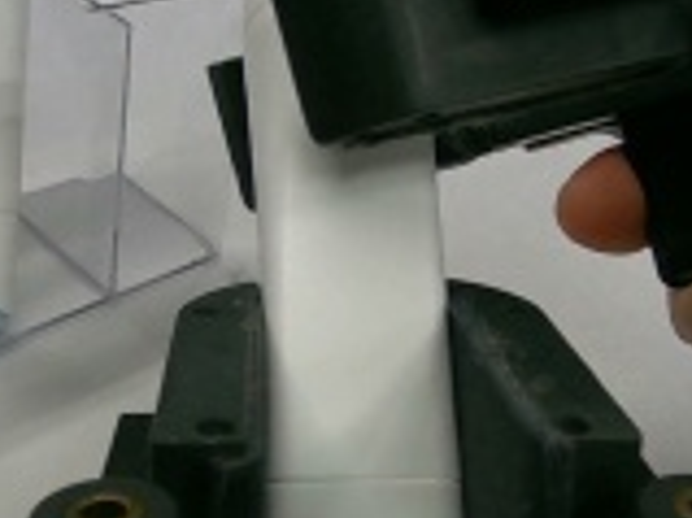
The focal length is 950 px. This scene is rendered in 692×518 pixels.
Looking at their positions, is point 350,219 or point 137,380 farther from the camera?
point 137,380

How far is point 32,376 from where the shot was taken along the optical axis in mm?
230

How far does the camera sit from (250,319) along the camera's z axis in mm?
89

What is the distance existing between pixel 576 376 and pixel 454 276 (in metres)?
0.228

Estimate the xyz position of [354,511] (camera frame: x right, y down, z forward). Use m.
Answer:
(0.001, 0.022, 0.082)

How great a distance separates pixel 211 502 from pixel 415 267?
33 millimetres

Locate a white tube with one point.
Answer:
[350,315]

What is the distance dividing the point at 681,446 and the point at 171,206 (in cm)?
15.2

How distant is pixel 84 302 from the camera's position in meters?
0.250

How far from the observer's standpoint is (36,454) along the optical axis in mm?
211

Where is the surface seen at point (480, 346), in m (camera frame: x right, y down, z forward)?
(0.011, 0.008, 0.083)

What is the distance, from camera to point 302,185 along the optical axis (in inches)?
3.62

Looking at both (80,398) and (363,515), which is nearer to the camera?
(363,515)

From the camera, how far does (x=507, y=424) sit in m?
0.075

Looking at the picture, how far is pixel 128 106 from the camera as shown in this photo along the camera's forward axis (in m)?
0.223

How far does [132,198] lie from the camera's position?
0.242 meters

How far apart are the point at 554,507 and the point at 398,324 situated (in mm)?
24
